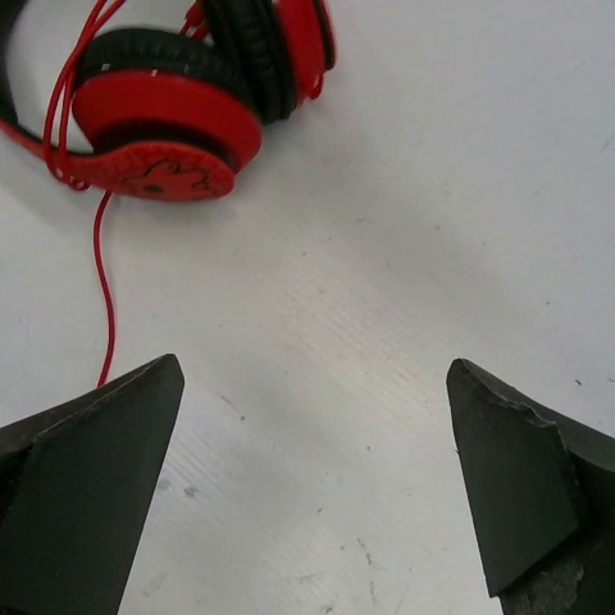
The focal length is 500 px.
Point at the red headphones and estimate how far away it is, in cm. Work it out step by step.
Position in the image: (171, 108)
Opposite edges: (135, 28), (135, 195)
Size in pixels = 195 - 28 = 167 px
Actual size: about 7.6 cm
Distance = focal length * actual size / size in pixels = 500 * 7.6 / 167 = 22.8 cm
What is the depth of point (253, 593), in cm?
27.0
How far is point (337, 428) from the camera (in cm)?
28.5
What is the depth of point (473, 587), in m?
0.285
